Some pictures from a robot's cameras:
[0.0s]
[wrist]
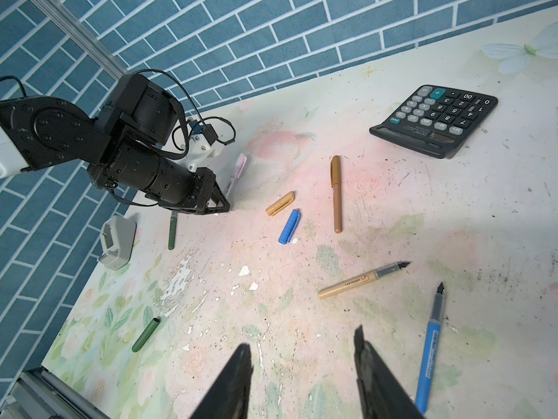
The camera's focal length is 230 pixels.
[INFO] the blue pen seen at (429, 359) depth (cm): 21.9
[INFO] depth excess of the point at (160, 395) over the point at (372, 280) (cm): 8.4
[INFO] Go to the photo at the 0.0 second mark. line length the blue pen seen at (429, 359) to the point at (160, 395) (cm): 38.6
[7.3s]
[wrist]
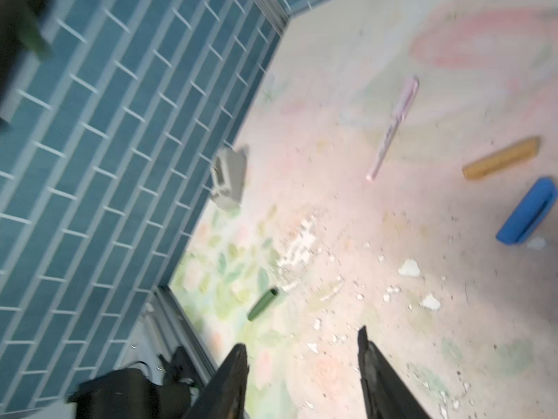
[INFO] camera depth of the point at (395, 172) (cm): 28.2
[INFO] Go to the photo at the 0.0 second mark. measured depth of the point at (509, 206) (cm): 25.4
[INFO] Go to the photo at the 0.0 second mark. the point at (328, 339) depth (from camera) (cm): 28.5
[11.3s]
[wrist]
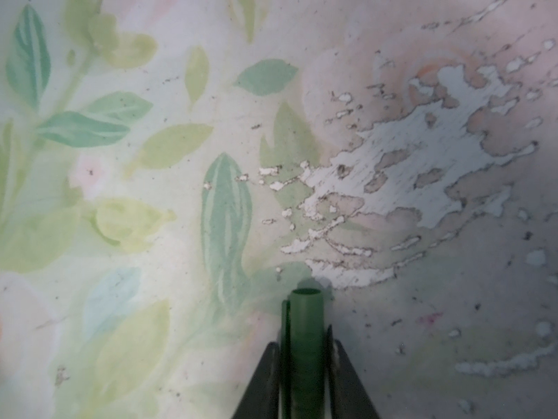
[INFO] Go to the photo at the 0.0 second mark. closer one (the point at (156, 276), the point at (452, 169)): point at (452, 169)
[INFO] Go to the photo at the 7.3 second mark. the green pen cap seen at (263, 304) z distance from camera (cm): 34.5
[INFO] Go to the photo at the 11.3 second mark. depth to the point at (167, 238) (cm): 11.0
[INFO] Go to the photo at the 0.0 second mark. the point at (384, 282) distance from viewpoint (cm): 28.3
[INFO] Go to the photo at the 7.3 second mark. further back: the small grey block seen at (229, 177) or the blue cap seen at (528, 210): small grey block
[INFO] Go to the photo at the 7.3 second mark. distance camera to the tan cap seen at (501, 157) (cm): 20.3
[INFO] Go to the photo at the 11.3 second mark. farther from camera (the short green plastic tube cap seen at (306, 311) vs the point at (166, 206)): point at (166, 206)
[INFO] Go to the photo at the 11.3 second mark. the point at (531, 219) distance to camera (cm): 8.5
